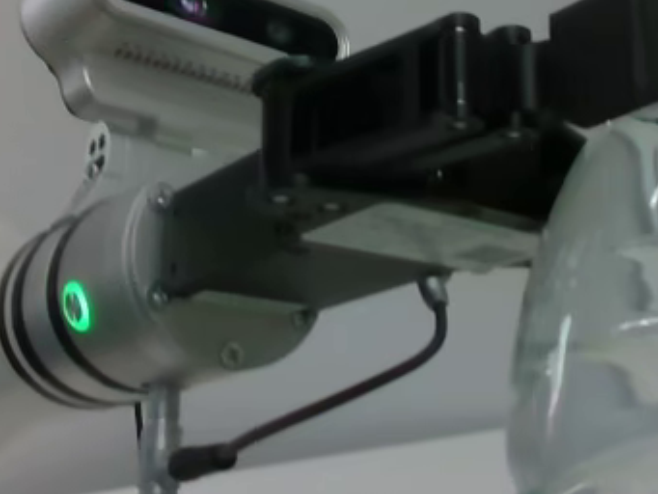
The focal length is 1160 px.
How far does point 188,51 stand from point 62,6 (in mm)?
35

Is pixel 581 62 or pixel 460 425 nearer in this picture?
pixel 581 62

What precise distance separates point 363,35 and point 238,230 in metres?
0.533

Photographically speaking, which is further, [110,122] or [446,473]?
[446,473]

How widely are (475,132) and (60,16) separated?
0.597 ft

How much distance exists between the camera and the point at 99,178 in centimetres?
33.4

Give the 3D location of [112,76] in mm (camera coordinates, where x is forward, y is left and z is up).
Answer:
(335, 61, 48)

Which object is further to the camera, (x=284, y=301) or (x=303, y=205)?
(x=284, y=301)

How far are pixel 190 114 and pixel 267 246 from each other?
0.386ft

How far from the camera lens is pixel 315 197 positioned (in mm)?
203

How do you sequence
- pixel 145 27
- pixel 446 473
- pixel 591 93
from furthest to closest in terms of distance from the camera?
pixel 446 473 → pixel 145 27 → pixel 591 93

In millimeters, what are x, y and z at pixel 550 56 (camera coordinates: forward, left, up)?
(178, -34, 29)

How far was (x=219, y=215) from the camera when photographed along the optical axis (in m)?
0.256

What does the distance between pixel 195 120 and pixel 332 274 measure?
10.9 cm

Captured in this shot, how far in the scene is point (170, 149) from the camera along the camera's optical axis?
350 millimetres

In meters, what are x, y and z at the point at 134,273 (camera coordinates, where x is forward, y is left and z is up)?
(0.284, 0.046, -0.006)

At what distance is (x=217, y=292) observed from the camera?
10.91 inches

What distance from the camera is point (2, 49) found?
732 millimetres

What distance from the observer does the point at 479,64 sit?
173 millimetres

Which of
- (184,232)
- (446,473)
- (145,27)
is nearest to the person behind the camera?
(184,232)

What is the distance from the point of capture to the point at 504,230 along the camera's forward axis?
8.59 inches

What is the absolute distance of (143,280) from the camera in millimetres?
282

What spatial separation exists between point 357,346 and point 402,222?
57.7 centimetres
